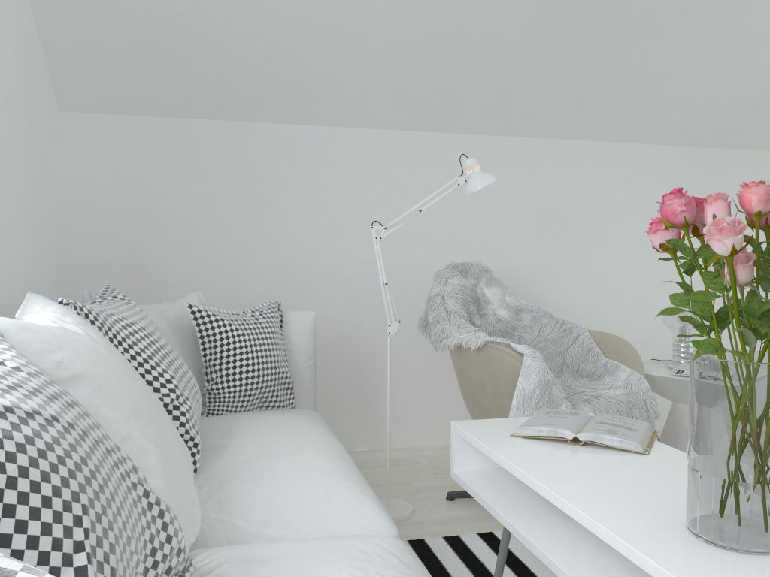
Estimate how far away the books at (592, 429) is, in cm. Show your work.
Opposite edges: (526, 420), (651, 437)
True span ≈ 33.5 cm
Span in the image = sqrt((651 - 526)^2 + (437 - 420)^2) = 126 px
Focal length ≈ 670 px
Distance = focal length * true span / span in the image = 670 * 33.5 / 126 = 178.1 cm
